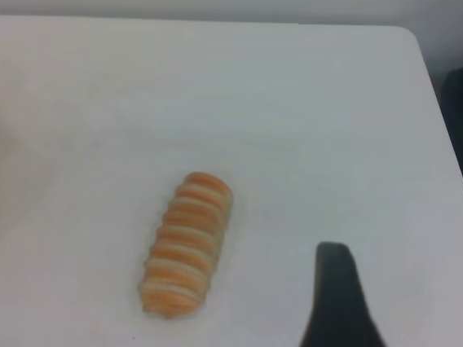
* **width across the bread:** 6.2 cm
* **the bread measured length:** 14.1 cm
